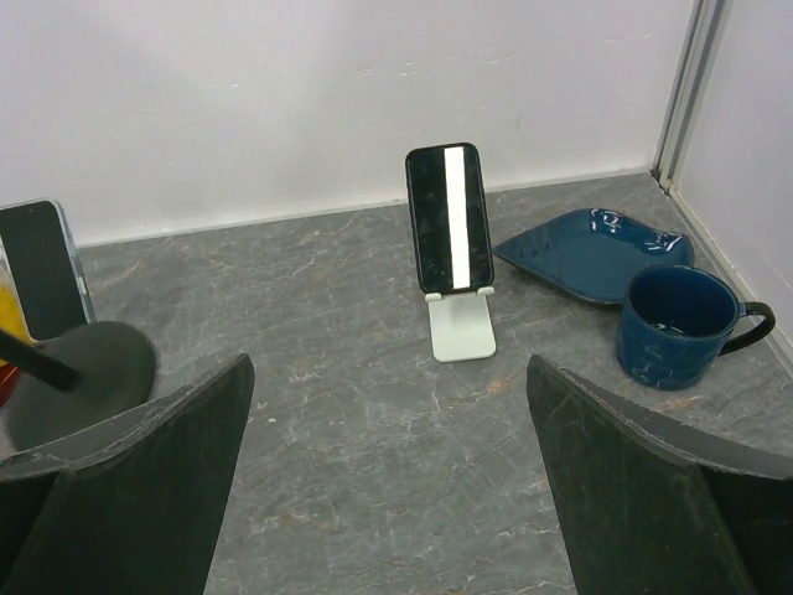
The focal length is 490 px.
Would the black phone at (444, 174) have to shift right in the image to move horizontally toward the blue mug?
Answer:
Yes.
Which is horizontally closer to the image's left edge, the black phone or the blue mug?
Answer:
The black phone.
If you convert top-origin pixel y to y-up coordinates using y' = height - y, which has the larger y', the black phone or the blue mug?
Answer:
The black phone.
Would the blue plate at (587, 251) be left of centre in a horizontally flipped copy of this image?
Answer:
Yes.
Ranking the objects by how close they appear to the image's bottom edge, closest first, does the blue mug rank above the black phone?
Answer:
Yes.
